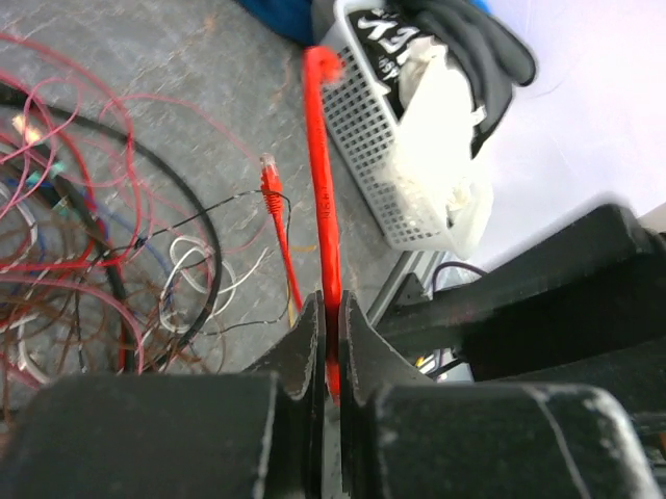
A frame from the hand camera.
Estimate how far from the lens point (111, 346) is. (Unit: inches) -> 10.3
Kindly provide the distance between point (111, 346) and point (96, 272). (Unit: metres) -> 0.049
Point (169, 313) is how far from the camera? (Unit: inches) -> 11.9
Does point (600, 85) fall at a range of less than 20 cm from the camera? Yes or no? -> No.
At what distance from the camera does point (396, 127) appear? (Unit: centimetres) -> 46.6
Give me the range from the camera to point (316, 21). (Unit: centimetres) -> 54.6
